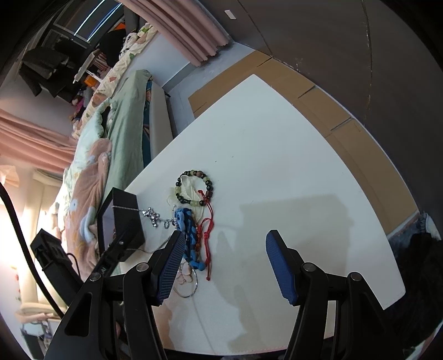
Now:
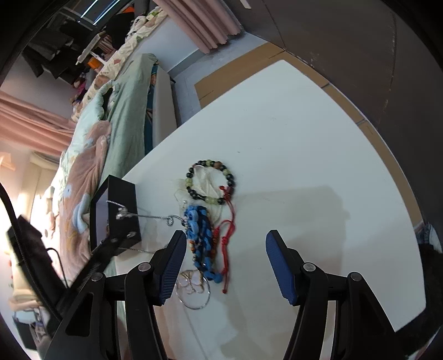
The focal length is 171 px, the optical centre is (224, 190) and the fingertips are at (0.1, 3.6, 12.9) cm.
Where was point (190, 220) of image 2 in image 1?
[178, 220]
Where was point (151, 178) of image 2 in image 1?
[149, 189]
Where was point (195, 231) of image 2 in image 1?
[182, 228]
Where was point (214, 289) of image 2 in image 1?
[200, 277]
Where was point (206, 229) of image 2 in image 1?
[191, 227]
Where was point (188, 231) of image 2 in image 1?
[178, 229]
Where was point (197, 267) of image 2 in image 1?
[185, 259]
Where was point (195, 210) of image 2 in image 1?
[181, 212]
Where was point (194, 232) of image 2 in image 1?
[181, 229]
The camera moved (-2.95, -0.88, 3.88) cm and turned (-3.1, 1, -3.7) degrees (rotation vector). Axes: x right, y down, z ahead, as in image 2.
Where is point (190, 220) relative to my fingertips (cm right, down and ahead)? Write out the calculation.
Match in image 1: (178, 220)
Lens distortion: too large to triangulate
Estimated depth ≈ 17.7 cm
Right of the camera = (x - centre x) * depth / focal length = (190 - 224) * 17.7 / 171 = -3.5 cm
Down from the camera = (y - centre y) * depth / focal length = (220 - 190) * 17.7 / 171 = 3.1 cm
From the fingertips = (right, down, depth) - fingertips = (-3.5, 3.1, 17.7) - (0.1, 3.6, 12.9) = (-3.6, -0.5, 4.8) cm
Is that point where the fingertips would close? no
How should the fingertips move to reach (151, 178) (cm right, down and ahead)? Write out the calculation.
Match in image 1: (149, 189)
Lens distortion: small
With the camera's turn undone = (149, 189) rotated by (3.1, -1, 3.7) degrees = (146, 175)
Shift in x = 146 - 151 = -5 px, too small to triangulate
Estimated depth ≈ 27.0 cm
Right of the camera ≈ -12.2 cm
Down from the camera ≈ -2.1 cm
From the fingertips = (right, down, depth) - fingertips = (-12.2, -2.1, 27.0) - (0.1, 3.6, 12.9) = (-12.3, -5.7, 14.1) cm
Is that point where the fingertips would close? no
